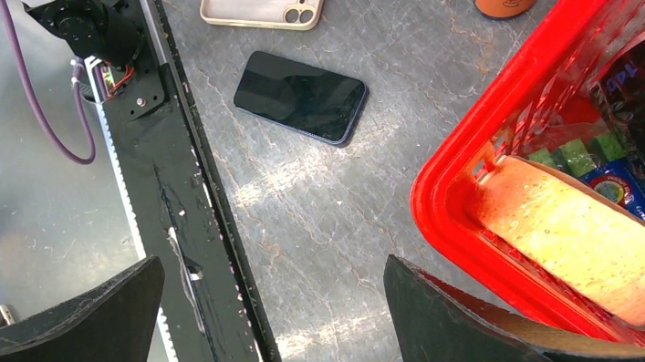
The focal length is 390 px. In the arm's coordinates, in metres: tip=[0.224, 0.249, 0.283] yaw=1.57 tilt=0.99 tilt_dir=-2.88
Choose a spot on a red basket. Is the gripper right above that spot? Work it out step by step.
Red basket: at (587, 27)
Where the gripper would land: (375, 249)
Error right in the picture ≈ 0.114 m
Error up in the picture ≈ 0.087 m
Picture right, in the arm's axes = (cos(yaw), sin(yaw)) = (cos(1.57), sin(1.57)) = (0.001, 1.000)
Picture up, in the arm's axes = (-sin(yaw), cos(yaw)) = (-1.000, 0.001)
Move = error right · picture right + error up · picture up = 0.114 · (0.001, 1.000) + 0.087 · (-1.000, 0.001) = (-0.087, 0.114) m
New position = tip + move = (0.224, 0.249) + (-0.087, 0.114) = (0.137, 0.363) m
Length of the move = √((-0.087)² + 0.114²) = 0.143 m
Lined up (within 0.02 m)? 0.143 ≥ 0.02, so no
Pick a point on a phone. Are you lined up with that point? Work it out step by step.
Phone: at (300, 96)
Where the gripper would land: (375, 249)
Error right in the picture ≈ -0.073 m
Error up in the picture ≈ 0.168 m
Picture right, in the arm's axes = (cos(yaw), sin(yaw)) = (cos(1.57), sin(1.57)) = (0.001, 1.000)
Picture up, in the arm's axes = (-sin(yaw), cos(yaw)) = (-1.000, 0.001)
Move = error right · picture right + error up · picture up = -0.073 · (0.001, 1.000) + 0.168 · (-1.000, 0.001) = (-0.168, -0.073) m
New position = tip + move = (0.224, 0.249) + (-0.168, -0.073) = (0.056, 0.176) m
Length of the move = √((-0.168)² + (-0.073)²) = 0.183 m
Lined up (within 0.02 m)? 0.183 ≥ 0.02, so no
